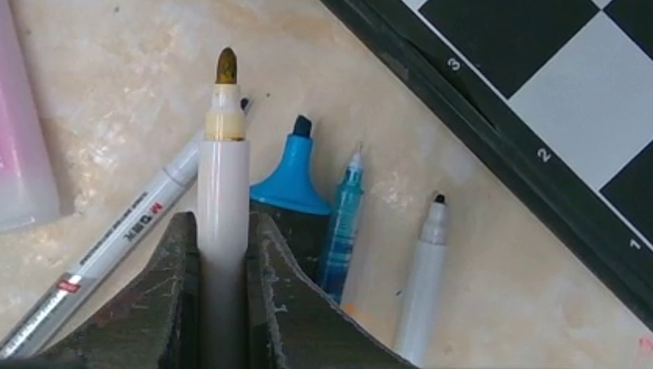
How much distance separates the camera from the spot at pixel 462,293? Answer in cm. Looks like 22 centimetres.
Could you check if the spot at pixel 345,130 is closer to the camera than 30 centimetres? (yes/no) Yes.
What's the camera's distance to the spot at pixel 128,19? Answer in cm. Estimated at 21 centimetres.
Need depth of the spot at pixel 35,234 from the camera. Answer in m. The camera is 0.21 metres from the spot at pixel 35,234.
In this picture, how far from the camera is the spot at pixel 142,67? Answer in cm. Around 21 centimetres.
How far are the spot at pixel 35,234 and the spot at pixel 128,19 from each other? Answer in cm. Best guess: 8 centimetres.
